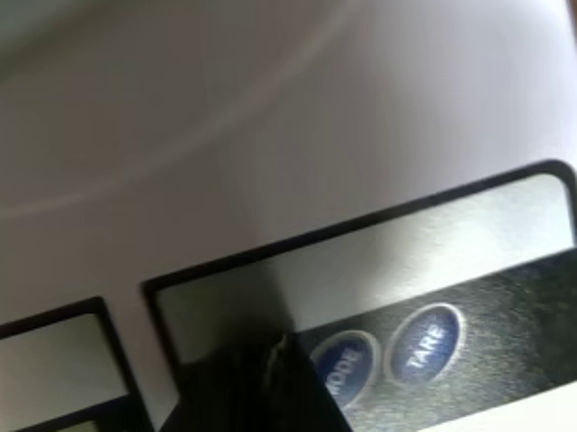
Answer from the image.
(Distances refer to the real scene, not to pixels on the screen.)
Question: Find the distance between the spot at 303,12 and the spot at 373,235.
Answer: 3.4 cm

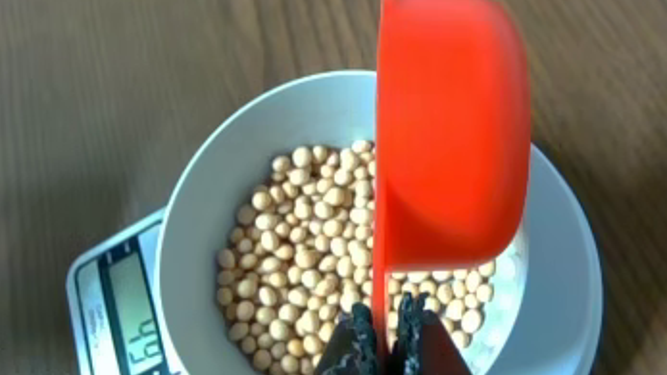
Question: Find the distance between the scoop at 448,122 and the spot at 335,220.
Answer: 14.0 cm

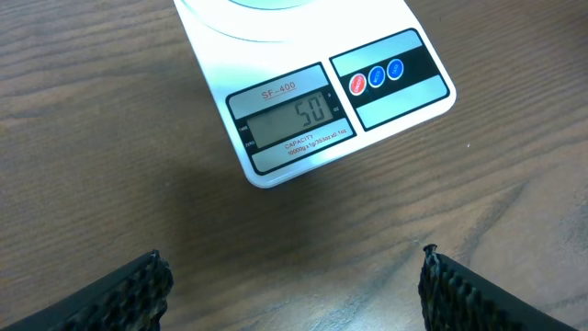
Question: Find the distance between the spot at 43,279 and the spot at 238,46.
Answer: 18.3 cm

